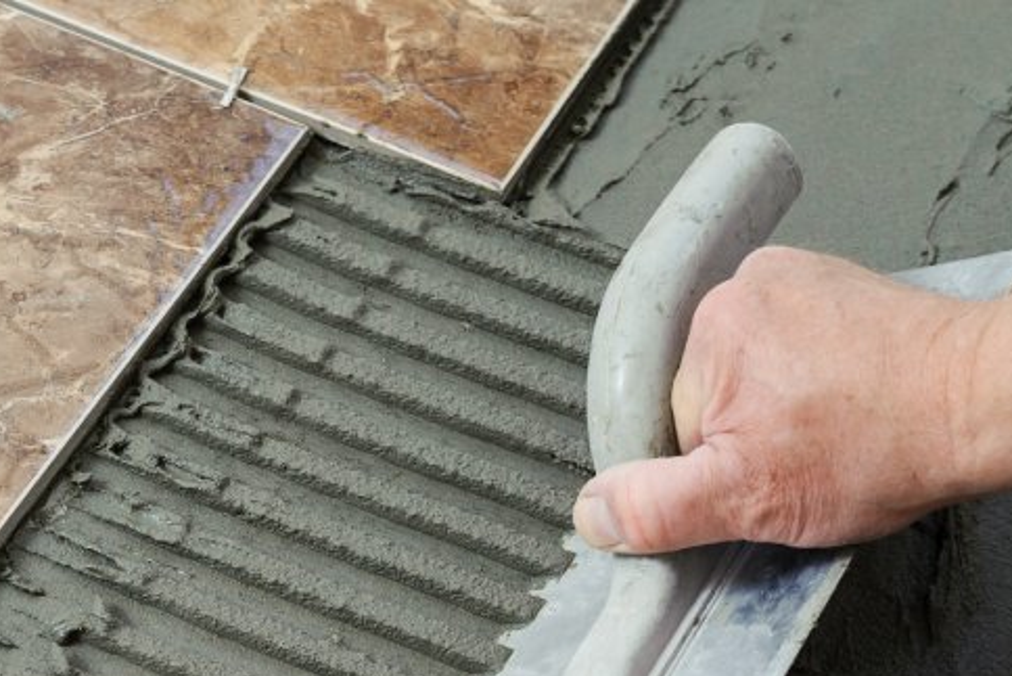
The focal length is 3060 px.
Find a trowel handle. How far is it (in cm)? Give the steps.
Position in the image: (678, 283)
Edge pixels: (594, 467), (762, 128)
Size in the image = √((762 − 594)² + (467 − 128)²) = 378 px
True size ≈ 12.9 cm
Distance from the camera = focal length × true size ÷ size in the image = 3060 × 12.9 ÷ 378 = 104.4 cm
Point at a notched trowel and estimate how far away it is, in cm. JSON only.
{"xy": [655, 616], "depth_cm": 101.5}
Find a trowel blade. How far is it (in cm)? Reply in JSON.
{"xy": [686, 674], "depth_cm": 100.6}
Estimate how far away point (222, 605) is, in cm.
107.5
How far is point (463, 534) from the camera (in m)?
1.09
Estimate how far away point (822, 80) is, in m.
1.22
